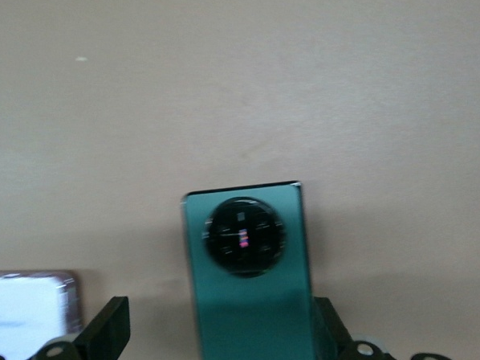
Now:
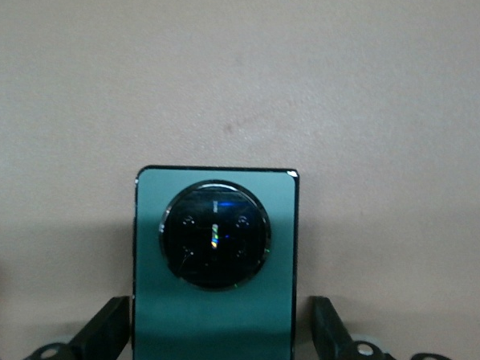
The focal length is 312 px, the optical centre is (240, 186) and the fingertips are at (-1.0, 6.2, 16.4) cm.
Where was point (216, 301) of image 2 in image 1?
[251, 284]
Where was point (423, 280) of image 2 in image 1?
[417, 252]
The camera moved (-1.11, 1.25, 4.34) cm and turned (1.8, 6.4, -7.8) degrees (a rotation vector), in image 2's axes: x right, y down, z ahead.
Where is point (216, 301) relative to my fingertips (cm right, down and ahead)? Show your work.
Same point in image 1: (251, 284)
Lens distortion: small
Corrected for the turn = (251, 284) rotated by (-1.8, -6.4, 7.8) degrees = (202, 294)
Disparity in x = 202 − 216 = -14 px
Pixels from centre = 202 − 240 = -38 px
Depth = (focal length × move right − pixels from centre × move ahead) ÷ disparity = (312 × (-1.11) − (-38) × 4.34) ÷ (-14) = (-346.32 − (-164.92)) ÷ (-14) = -181.4 ÷ (-14) = 13.0 cm
Right of the camera = (x − centre x) × depth ÷ focal length = (216 − 240) × 13.0 ÷ 312 = -1.0 cm
Down from the camera = (y − centre y) × depth ÷ focal length = (301 − 186) × 13.0 ÷ 312 = 4.8 cm
From the fingertips = (right, down, depth) − fingertips = (-1.0, 4.8, 13.0) − (-1.0, 6.2, 16.4) = (0.0, -1.4, -3.4) cm
Between the fingers? maybe
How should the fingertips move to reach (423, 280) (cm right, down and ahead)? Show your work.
Same point in image 1: (417, 252)
Lens distortion: small
Corrected for the turn = (417, 252) rotated by (-1.8, -6.4, 7.8) degrees = (364, 279)
Disparity in x = 364 − 423 = -59 px
Pixels from centre = 364 − 240 = 124 px
Depth = (focal length × move right − pixels from centre × move ahead) ÷ disparity = (312 × (-1.11) − 124 × 4.34) ÷ (-59) = (-346.32 − 538.16) ÷ (-59) = -884.48 ÷ (-59) = 15.0 cm
Right of the camera = (x − centre x) × depth ÷ focal length = (423 − 240) × 15.0 ÷ 312 = 8.8 cm
Down from the camera = (y − centre y) × depth ÷ focal length = (280 − 186) × 15.0 ÷ 312 = 4.5 cm
From the fingertips = (right, down, depth) − fingertips = (8.8, 4.5, 15.0) − (-1.0, 6.2, 16.4) = (9.8, -1.7, -1.4) cm
Between the fingers? no
